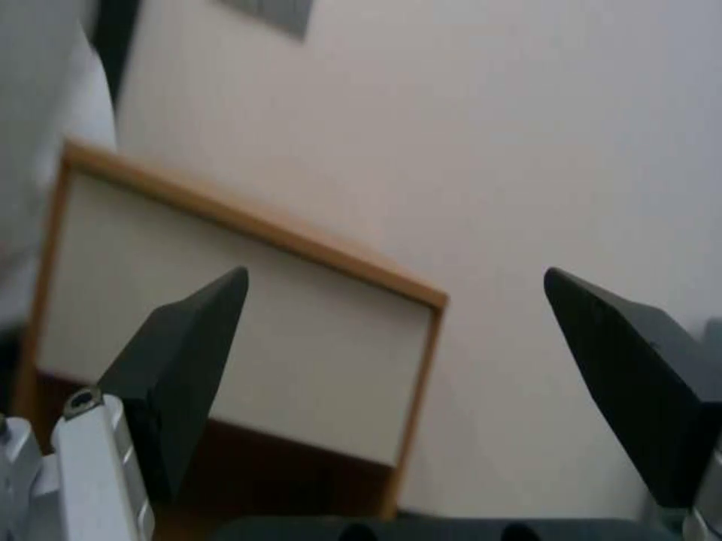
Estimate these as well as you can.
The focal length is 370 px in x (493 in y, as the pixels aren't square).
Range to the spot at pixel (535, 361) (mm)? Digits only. 816
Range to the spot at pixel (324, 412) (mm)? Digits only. 397
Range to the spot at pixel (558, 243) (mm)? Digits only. 799
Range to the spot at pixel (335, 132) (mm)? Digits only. 697
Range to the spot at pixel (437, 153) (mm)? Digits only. 735
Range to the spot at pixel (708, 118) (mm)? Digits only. 835
